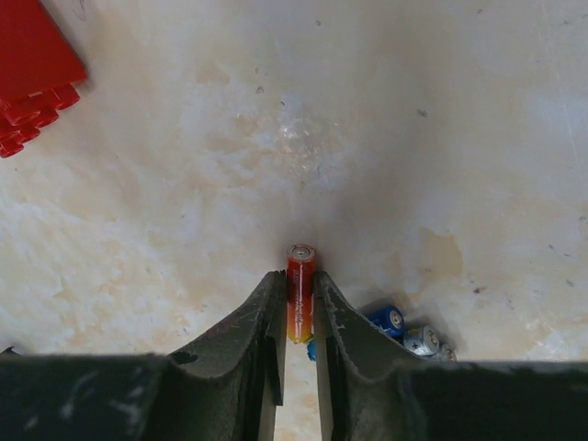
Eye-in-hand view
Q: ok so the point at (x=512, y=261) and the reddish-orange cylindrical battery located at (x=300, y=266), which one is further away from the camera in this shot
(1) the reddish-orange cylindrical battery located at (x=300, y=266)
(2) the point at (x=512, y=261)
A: 1
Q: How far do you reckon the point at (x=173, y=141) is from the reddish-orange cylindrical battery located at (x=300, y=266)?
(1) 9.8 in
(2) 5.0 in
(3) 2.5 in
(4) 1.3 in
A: 3
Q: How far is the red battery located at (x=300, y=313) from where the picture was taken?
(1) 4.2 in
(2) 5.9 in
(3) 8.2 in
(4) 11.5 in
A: 2
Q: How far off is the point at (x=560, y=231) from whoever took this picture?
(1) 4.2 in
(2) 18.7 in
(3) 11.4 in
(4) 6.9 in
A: 1
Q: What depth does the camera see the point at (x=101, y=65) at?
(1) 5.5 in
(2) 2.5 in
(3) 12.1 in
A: 1
